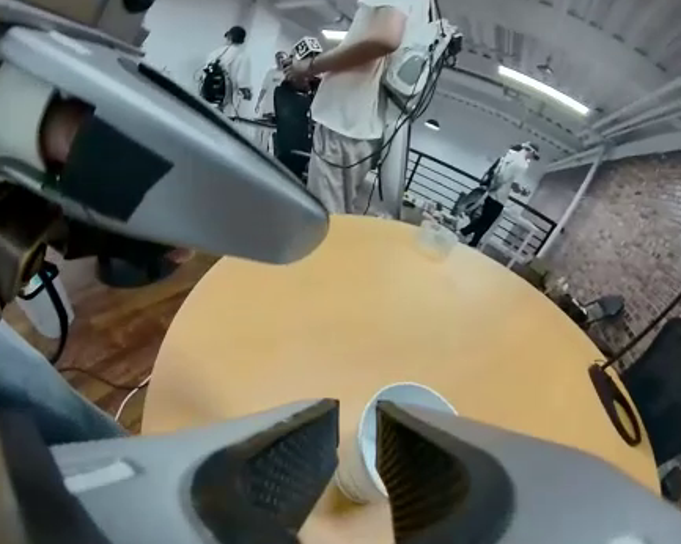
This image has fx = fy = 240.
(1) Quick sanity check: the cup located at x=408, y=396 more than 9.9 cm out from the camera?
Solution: yes
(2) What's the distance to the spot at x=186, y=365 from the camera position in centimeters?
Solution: It's about 20.2 cm away.
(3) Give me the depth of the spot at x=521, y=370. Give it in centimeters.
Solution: 32.7 cm from the camera.
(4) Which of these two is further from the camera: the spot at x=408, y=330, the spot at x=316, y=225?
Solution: I'd go with the spot at x=408, y=330.
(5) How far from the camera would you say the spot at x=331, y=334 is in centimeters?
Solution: Depth: 29.2 cm.
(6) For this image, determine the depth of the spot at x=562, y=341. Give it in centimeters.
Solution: About 45.2 cm from the camera.
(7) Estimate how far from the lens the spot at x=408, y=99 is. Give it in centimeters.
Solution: Roughly 71.1 cm.
